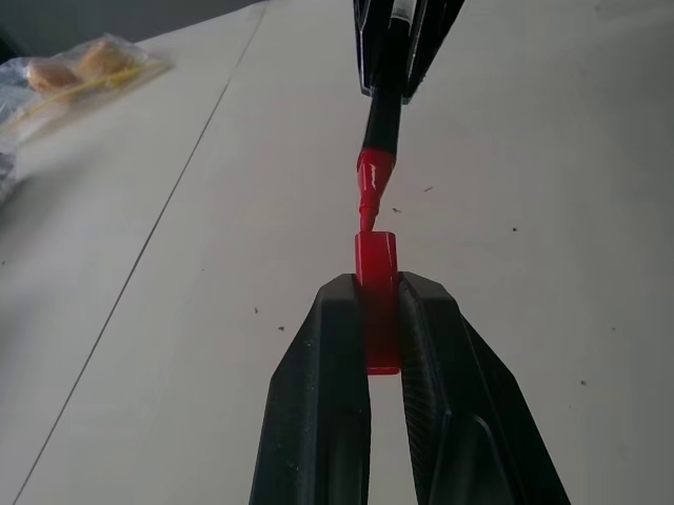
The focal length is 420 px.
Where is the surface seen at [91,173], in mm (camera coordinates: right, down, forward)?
(-219, -72, 366)

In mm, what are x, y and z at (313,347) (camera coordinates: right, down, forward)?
(-4, 16, 69)

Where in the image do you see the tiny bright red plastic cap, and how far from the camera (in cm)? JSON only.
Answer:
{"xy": [377, 276], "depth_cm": 9.7}

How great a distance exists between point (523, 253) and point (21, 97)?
1.682ft

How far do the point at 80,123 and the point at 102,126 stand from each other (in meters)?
0.042

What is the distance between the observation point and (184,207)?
28.3 centimetres

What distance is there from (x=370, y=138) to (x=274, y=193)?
0.150 meters

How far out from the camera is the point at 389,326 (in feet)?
0.300

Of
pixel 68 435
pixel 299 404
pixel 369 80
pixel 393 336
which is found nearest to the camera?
pixel 299 404

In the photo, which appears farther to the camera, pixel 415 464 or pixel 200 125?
pixel 200 125

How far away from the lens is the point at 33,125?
0.425 metres

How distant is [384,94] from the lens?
12.6cm

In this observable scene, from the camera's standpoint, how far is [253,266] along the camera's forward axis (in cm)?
22.7

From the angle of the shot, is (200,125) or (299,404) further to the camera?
(200,125)

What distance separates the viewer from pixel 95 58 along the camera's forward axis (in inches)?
16.86

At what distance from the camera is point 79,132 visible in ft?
1.437

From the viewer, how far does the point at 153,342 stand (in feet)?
0.707
